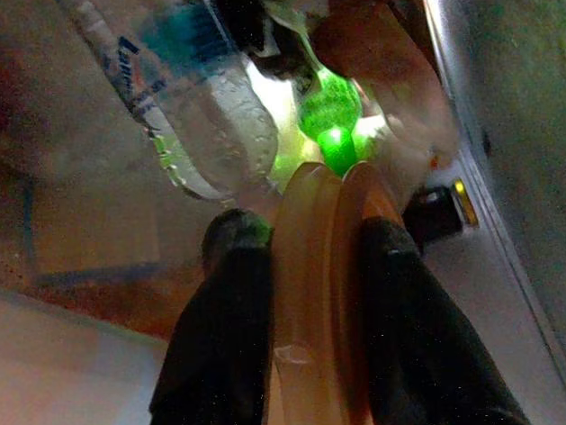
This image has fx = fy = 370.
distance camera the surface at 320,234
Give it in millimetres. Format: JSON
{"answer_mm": 81}
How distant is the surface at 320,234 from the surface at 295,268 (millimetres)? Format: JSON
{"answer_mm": 9}
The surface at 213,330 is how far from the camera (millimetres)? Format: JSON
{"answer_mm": 63}
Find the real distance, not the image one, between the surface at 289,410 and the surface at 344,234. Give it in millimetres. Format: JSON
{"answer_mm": 38}
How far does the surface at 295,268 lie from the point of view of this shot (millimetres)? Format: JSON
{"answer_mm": 79}
